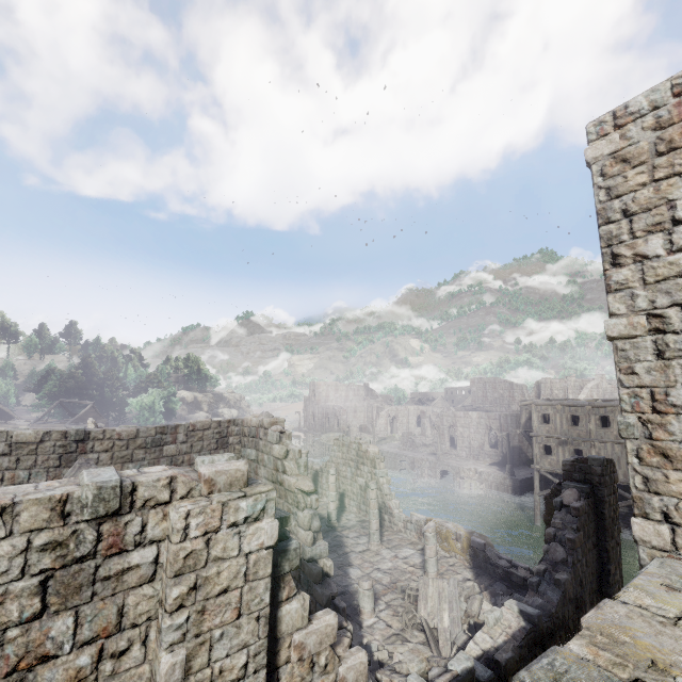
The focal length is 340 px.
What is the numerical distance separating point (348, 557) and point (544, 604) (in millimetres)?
9648

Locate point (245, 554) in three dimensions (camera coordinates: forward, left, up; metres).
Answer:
(4.36, 1.22, -2.73)

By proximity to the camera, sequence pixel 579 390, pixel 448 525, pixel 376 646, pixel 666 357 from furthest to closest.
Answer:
1. pixel 579 390
2. pixel 448 525
3. pixel 376 646
4. pixel 666 357

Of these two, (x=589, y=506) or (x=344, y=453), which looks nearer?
(x=589, y=506)

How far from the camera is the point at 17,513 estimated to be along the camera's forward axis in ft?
11.0

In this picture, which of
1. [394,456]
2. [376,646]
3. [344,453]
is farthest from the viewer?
[394,456]

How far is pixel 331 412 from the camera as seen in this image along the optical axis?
79.1 m

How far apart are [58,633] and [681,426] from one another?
7261mm

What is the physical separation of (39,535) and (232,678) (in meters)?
2.80

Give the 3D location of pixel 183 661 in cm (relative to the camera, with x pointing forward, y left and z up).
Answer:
(377, 174, -354)

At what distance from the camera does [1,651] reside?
3.19m

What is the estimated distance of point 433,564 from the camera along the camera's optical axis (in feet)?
48.3

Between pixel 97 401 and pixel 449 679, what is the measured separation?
85.4 metres

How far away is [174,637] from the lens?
378 centimetres

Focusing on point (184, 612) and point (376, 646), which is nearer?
point (184, 612)

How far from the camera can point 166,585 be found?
3838mm

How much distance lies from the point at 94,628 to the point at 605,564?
592 inches

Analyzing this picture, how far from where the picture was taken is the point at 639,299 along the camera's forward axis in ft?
14.9

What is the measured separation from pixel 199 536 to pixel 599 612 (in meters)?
4.01

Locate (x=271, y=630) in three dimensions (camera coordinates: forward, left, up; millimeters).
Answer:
(4766, 975, -4043)

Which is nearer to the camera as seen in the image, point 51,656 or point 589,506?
point 51,656

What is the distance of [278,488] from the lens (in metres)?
11.5

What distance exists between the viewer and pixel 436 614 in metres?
11.8
